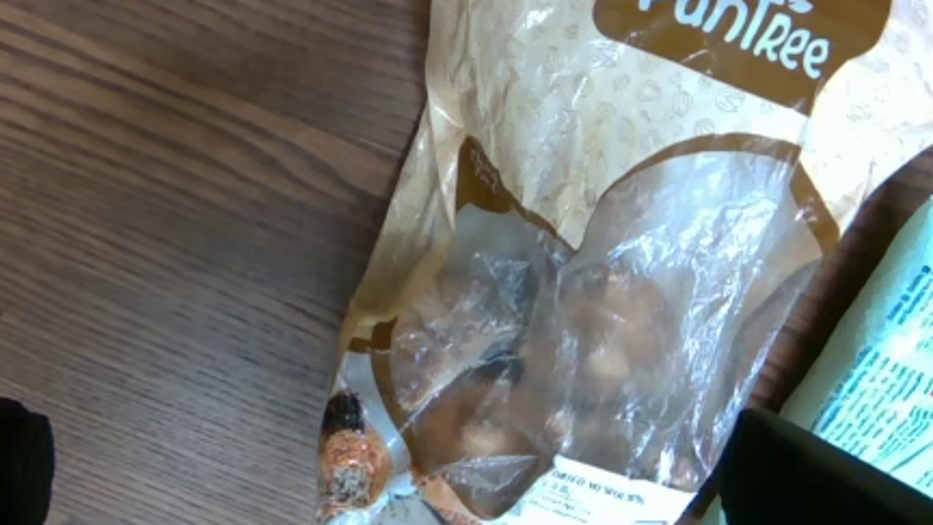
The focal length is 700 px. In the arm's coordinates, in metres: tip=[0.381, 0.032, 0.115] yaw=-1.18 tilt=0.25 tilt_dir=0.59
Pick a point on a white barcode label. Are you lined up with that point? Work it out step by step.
White barcode label: pixel (599, 515)
Spot straight below the gripper: (390, 230)
Error right in the image ≈ 0.058 m
Error up in the image ≈ -0.069 m
Image right, in the arm's axes = (cos(yaw), sin(yaw)) = (cos(-1.18), sin(-1.18)) = (0.381, -0.925)
Image up, in the arm's axes = (-sin(yaw), cos(yaw)) = (0.925, 0.381)
Move = error right × image right + error up × image up = 0.058 × (0.381, -0.925) + (-0.069) × (0.925, 0.381) = (-0.042, -0.080) m
Target = tip + move = (0.381, 0.032) + (-0.042, -0.080) = (0.339, -0.048) m
Distance to move = √((-0.042)² + (-0.080)²) = 0.090 m
Lined up (within 0.02 m)? 0.090 ≥ 0.02, so no
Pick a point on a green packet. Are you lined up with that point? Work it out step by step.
Green packet: pixel (929, 389)
Spot straight below the gripper: (390, 230)
Error right in the image ≈ 0.148 m
Error up in the image ≈ -0.037 m
Image right, in the arm's axes = (cos(yaw), sin(yaw)) = (cos(-1.18), sin(-1.18)) = (0.381, -0.925)
Image up, in the arm's axes = (-sin(yaw), cos(yaw)) = (0.925, 0.381)
Move = error right × image right + error up × image up = 0.148 × (0.381, -0.925) + (-0.037) × (0.925, 0.381) = (0.022, -0.151) m
Target = tip + move = (0.381, 0.032) + (0.022, -0.151) = (0.403, -0.119) m
Distance to move = √(0.022² + (-0.151)²) = 0.153 m
Lined up (within 0.02 m)? 0.153 ≥ 0.02, so no
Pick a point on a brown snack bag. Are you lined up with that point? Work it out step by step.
Brown snack bag: pixel (720, 27)
Spot straight below the gripper: (390, 230)
Error right in the image ≈ 0.076 m
Error up in the image ≈ 0.058 m
Image right, in the arm's axes = (cos(yaw), sin(yaw)) = (cos(-1.18), sin(-1.18)) = (0.381, -0.925)
Image up, in the arm's axes = (-sin(yaw), cos(yaw)) = (0.925, 0.381)
Move = error right × image right + error up × image up = 0.076 × (0.381, -0.925) + 0.058 × (0.925, 0.381) = (0.083, -0.048) m
Target = tip + move = (0.381, 0.032) + (0.083, -0.048) = (0.464, -0.016) m
Distance to move = √(0.083² + (-0.048)²) = 0.096 m
Lined up (within 0.02 m)? 0.096 ≥ 0.02, so no
